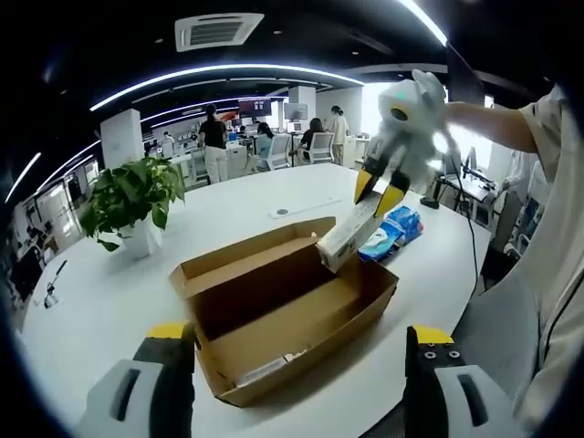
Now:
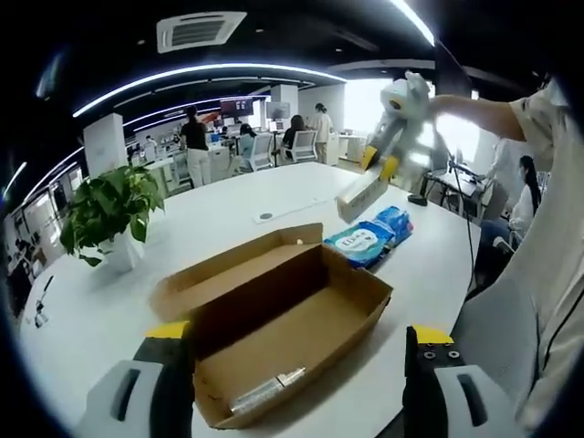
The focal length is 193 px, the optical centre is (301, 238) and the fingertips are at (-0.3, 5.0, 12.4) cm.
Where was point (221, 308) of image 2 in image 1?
[235, 290]
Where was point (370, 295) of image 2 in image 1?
[377, 284]
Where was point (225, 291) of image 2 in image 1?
[241, 273]
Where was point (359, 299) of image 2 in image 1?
[367, 288]
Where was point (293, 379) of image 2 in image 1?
[300, 357]
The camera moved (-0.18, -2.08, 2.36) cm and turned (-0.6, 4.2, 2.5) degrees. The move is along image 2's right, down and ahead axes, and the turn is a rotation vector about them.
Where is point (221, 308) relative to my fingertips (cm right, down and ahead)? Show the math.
Match in image 1: (235, 290)
Lens distortion: too large to triangulate
Depth by eye ≈ 25.1 cm
Right of the camera ≈ -11.7 cm
Down from the camera ≈ 10.3 cm
From the fingertips = (right, down, depth) - fingertips = (-11.7, 10.3, 25.1) - (-0.3, 5.0, 12.4) = (-11.4, 5.3, 12.7) cm
Would the fingertips close on that exact spot? no
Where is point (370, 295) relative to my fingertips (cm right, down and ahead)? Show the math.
Match in image 1: (377, 284)
Lens distortion: too large to triangulate
Depth by eye ≈ 28.6 cm
Right of the camera ≈ 11.2 cm
Down from the camera ≈ 9.1 cm
From the fingertips = (right, down, depth) - fingertips = (11.2, 9.1, 28.6) - (-0.3, 5.0, 12.4) = (11.5, 4.1, 16.2) cm
Would the fingertips close on that exact spot? no
